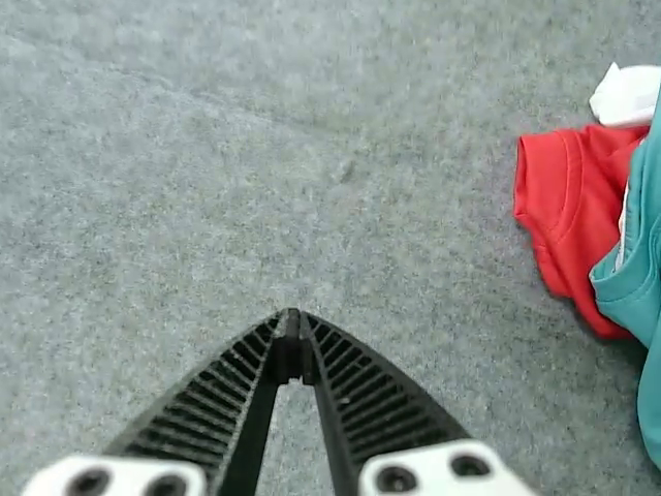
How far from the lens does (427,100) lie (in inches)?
11.89

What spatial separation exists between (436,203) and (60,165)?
0.809ft

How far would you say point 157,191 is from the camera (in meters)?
0.305

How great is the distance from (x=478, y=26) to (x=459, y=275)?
16.8 cm

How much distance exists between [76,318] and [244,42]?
0.210m

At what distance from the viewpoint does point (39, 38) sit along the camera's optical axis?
0.336m

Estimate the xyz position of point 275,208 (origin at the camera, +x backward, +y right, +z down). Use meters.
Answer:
(-0.296, -0.028, -0.022)

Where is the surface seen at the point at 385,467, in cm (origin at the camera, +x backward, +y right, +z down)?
(-7.3, 1.0, 3.5)

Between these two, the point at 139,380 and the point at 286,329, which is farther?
the point at 139,380

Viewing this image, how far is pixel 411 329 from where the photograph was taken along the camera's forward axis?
273mm

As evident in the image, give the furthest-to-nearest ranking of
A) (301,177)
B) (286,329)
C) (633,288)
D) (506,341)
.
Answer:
(301,177) → (506,341) → (633,288) → (286,329)

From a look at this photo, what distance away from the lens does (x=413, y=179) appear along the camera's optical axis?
0.957 feet

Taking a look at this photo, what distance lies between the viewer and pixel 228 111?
0.312 m

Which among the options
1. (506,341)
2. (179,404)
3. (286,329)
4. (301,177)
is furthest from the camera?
(301,177)

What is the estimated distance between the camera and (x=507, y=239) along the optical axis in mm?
279

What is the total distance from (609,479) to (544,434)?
40 mm

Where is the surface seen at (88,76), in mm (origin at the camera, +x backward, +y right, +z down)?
(-326, -160, -115)

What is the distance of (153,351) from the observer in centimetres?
28.4

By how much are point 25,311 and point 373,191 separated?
0.231 meters

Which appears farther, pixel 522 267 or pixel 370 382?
pixel 522 267

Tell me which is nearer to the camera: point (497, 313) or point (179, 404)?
point (179, 404)

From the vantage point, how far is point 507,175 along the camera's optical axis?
0.287 meters

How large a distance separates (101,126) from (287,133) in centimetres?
12.6
